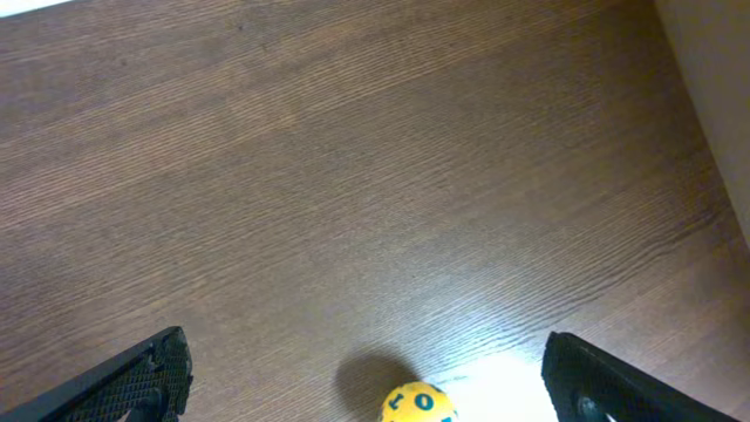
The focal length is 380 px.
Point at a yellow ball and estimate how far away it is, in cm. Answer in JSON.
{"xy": [417, 403], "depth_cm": 29.9}
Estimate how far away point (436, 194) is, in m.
0.353
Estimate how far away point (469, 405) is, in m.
0.347
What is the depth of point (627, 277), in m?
0.393
